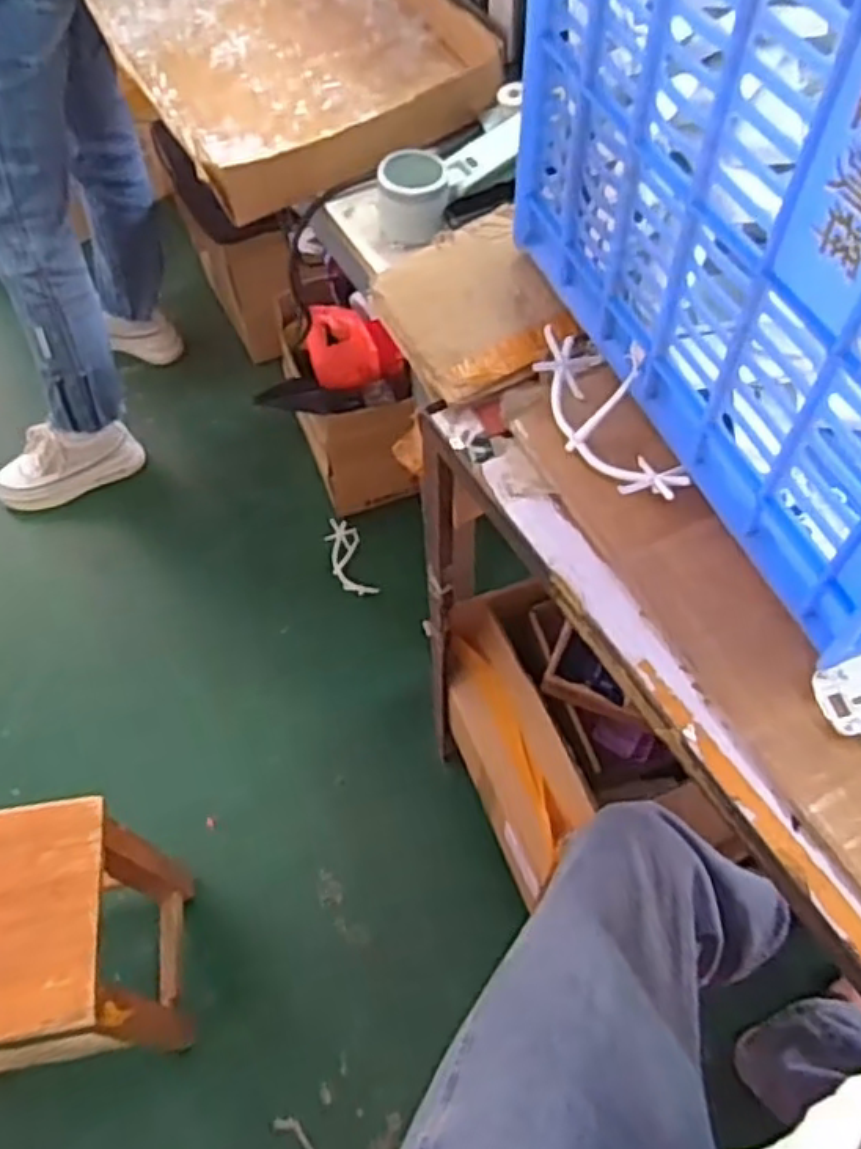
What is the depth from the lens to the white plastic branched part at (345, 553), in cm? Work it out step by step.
Edges: (333, 519), (361, 598)
Real size across the line of sight ~ 13.3 cm
Size in the image = sqrt((361 - 333)**2 + (598 - 519)**2) = 84 px
Focal length ~ 890 px
Distance from the camera = focal length * real size / size in the image = 890 * 13.3 / 84 = 140.9 cm
